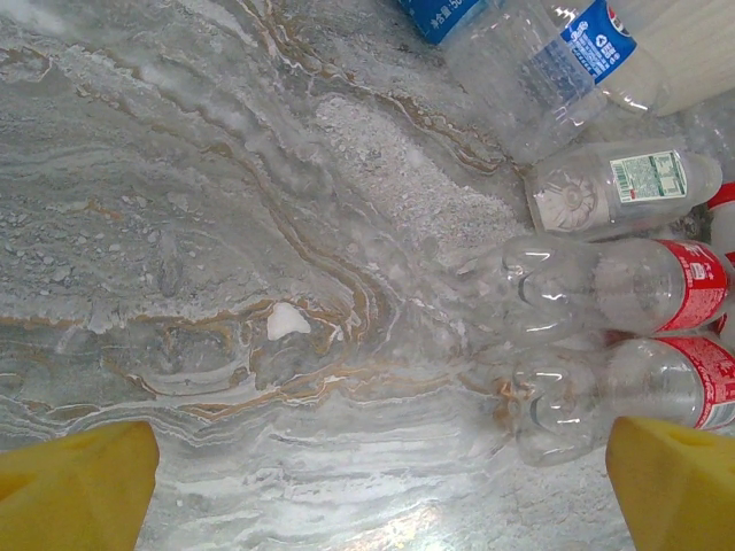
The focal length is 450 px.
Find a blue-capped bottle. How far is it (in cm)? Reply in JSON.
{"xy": [542, 63], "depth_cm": 28.3}
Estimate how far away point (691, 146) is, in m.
0.415
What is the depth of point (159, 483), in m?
0.186
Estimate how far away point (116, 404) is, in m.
0.184
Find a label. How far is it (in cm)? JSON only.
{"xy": [705, 276], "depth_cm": 27.6}
